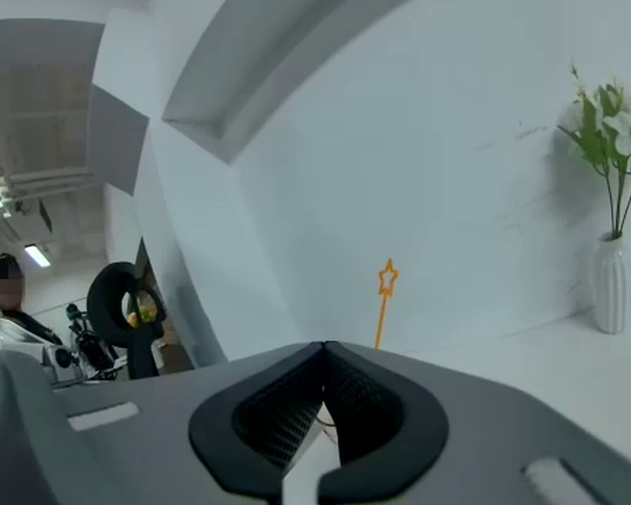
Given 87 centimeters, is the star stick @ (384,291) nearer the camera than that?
Yes
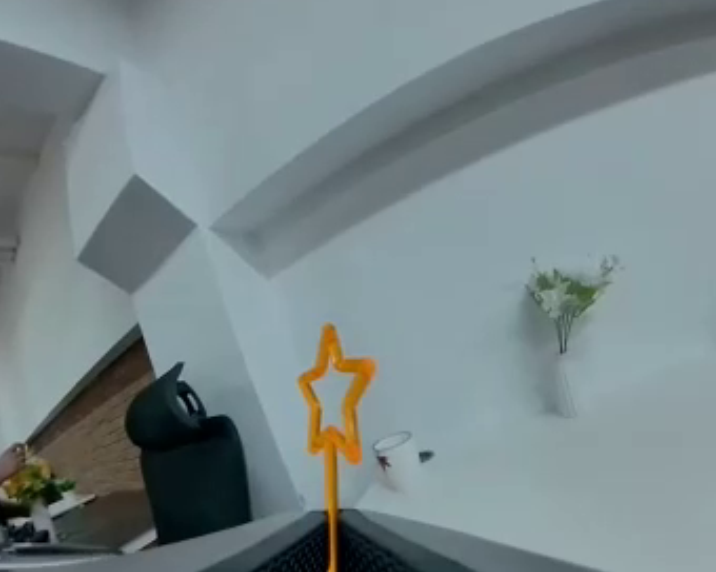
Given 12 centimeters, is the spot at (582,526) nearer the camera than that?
No
